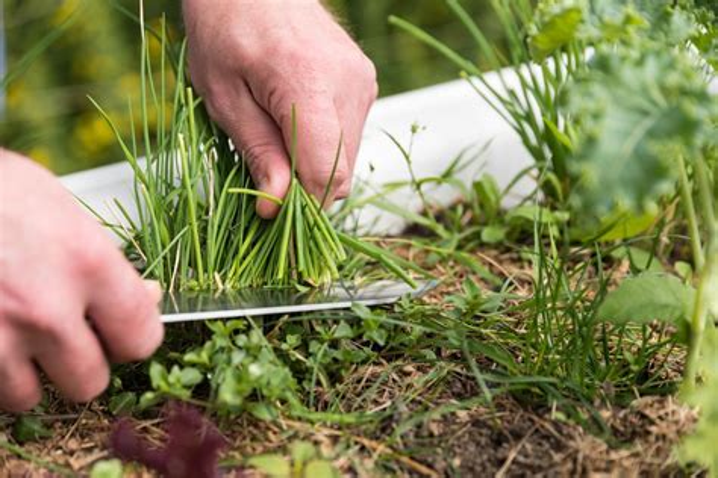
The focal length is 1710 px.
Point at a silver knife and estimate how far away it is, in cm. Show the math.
Pixel: (282, 298)
Edge pixels: (161, 307), (433, 286)
Apparent span = √((433 − 161)² + (307 − 286)²) = 273 px
True span ≈ 13.0 cm
Distance from the camera = focal length × true span ÷ apparent span = 1710 × 13.0 ÷ 273 = 81.4 cm
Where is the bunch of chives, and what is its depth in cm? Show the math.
Pixel: (217, 203)
Edge pixels: (96, 103), (411, 282)
Apparent span = √((411 − 96)² + (282 − 103)²) = 362 px
True span ≈ 18.2 cm
Distance from the camera = focal length × true span ÷ apparent span = 1710 × 18.2 ÷ 362 = 86.0 cm
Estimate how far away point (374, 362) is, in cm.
83.2
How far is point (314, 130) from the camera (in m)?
0.86
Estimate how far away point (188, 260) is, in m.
0.85
